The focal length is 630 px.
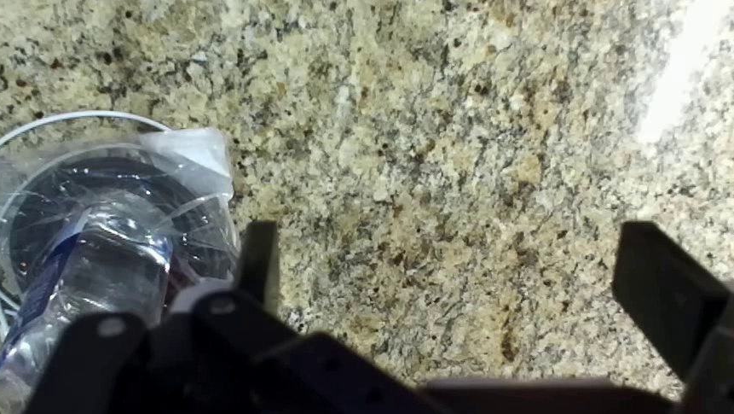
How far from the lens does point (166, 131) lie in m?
0.358

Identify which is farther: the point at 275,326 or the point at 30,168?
the point at 30,168

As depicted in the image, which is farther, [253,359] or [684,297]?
[684,297]

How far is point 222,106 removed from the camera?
1.205ft

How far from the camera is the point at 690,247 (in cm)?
49.0

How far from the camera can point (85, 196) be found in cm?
35.0

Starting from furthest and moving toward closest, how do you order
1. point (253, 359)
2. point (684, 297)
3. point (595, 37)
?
point (595, 37)
point (684, 297)
point (253, 359)

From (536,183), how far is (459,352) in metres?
0.149

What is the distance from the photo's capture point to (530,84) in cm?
40.0

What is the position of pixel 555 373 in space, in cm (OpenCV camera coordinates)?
(15.3, 13.5, 52.4)

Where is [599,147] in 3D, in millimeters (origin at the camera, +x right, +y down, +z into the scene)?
(157, -41, 432)

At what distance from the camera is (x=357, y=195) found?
414 millimetres

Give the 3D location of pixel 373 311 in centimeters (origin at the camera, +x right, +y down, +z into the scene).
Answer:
(0.4, 7.6, 46.0)

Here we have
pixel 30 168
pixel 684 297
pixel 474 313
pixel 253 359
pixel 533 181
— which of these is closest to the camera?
pixel 253 359

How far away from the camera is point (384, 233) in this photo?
43.2 centimetres

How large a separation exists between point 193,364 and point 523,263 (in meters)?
0.383

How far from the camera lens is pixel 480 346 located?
495 mm

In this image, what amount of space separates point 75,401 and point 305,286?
1.152 ft

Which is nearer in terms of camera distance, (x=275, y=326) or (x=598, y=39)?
(x=275, y=326)

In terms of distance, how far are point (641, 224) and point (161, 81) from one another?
0.280 meters

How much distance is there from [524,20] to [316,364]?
1.090 ft

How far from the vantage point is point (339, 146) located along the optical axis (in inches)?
15.53

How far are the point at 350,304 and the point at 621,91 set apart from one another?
23.3cm
